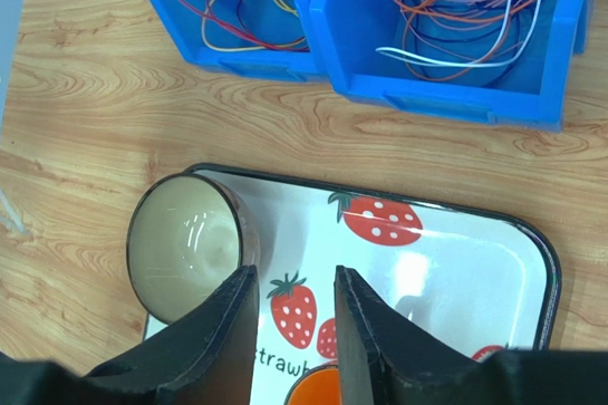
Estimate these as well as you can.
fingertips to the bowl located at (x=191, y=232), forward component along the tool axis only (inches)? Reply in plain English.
The gripper's remaining advance to be level with the bowl located at (x=191, y=232) is 7.8 in.

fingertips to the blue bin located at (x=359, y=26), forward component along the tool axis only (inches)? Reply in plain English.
The gripper's remaining advance to be level with the blue bin located at (x=359, y=26) is 9.2 in.

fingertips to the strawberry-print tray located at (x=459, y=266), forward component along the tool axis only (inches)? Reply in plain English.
The gripper's remaining advance to be level with the strawberry-print tray located at (x=459, y=266) is 4.5 in.

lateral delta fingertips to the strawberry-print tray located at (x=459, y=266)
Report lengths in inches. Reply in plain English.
The horizontal offset in the image from the tool tip to the strawberry-print tray located at (x=459, y=266) is 4.7 in to the right.

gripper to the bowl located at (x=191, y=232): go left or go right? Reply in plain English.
From the hand's current position, the bowl located at (x=191, y=232) is to the left.

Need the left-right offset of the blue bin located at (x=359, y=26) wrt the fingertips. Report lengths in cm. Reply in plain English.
For the fingers to line up with the blue bin located at (x=359, y=26), the hand should shift 4.4 cm to the right.

